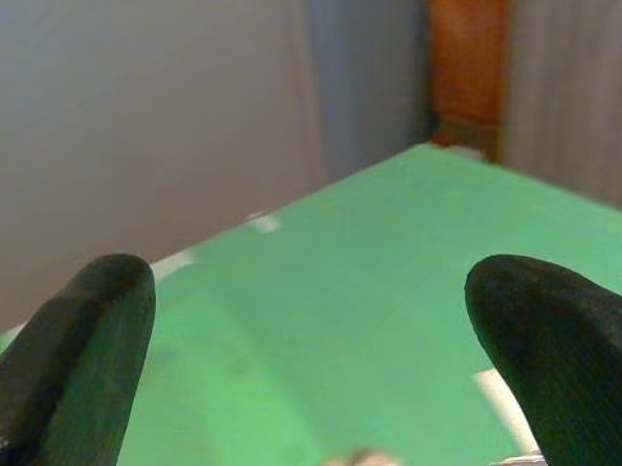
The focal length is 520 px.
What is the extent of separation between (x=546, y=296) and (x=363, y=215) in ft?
1.445

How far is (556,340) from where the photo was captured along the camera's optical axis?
78 millimetres

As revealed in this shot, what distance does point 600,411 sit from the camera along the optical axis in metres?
0.069

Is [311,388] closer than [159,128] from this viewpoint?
Yes

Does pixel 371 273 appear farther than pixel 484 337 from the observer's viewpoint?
Yes

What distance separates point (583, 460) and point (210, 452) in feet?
0.924

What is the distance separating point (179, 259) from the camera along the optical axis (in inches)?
19.70

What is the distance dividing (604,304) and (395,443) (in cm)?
25.3

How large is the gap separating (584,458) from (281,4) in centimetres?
93.7

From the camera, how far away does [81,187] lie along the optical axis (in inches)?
31.64

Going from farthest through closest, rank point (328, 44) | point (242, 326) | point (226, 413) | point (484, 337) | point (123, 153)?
point (328, 44)
point (123, 153)
point (242, 326)
point (226, 413)
point (484, 337)

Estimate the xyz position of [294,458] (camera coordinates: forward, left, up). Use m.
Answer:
(0.302, 0.010, -0.132)

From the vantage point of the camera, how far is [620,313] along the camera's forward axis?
7.4 cm

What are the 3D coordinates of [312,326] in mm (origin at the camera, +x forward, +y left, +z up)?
(398, -1, -72)

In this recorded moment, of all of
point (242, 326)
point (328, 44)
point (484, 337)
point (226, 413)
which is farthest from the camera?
point (328, 44)

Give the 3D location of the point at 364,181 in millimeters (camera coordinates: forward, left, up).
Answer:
(577, -59, 56)

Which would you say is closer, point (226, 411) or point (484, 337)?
point (484, 337)

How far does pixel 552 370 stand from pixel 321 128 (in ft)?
3.289

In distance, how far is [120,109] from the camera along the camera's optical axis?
801 mm

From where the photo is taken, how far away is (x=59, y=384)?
6.0cm

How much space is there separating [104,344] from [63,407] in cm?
1.4

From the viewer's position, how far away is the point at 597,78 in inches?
32.94

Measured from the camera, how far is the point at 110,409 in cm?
7.5
